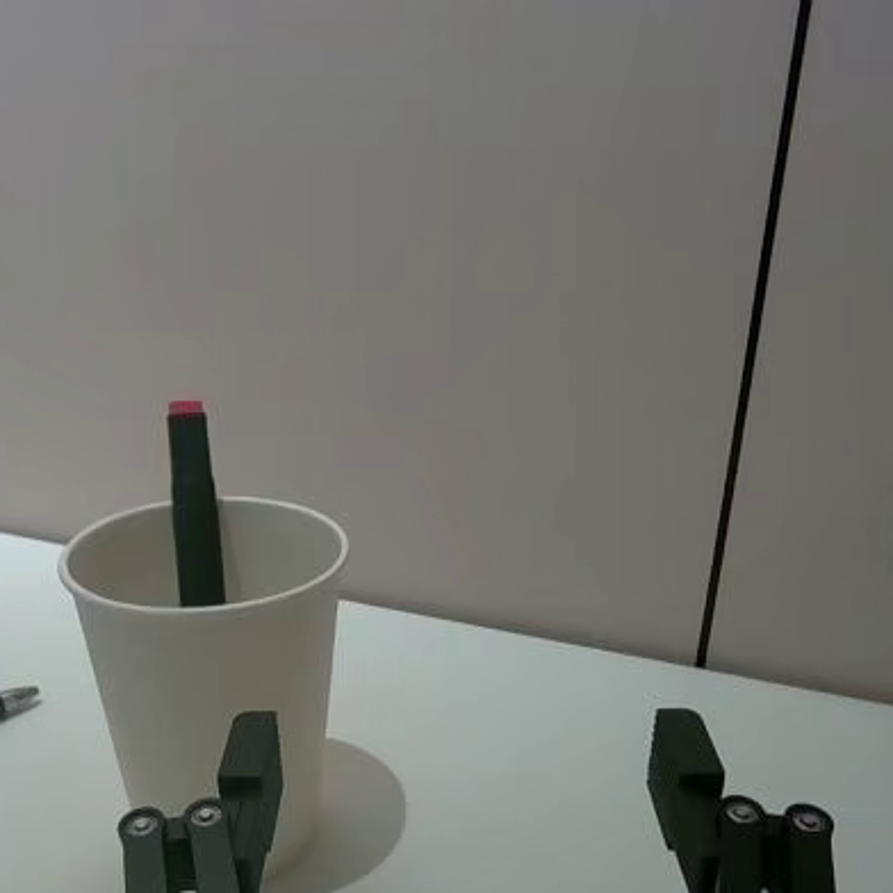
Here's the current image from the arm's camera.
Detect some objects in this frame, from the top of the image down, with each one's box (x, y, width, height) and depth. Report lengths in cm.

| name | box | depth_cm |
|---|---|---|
| black marker | [169, 401, 57, 205] | 30.1 |
| white paper cup | [59, 497, 290, 375] | 25.1 |

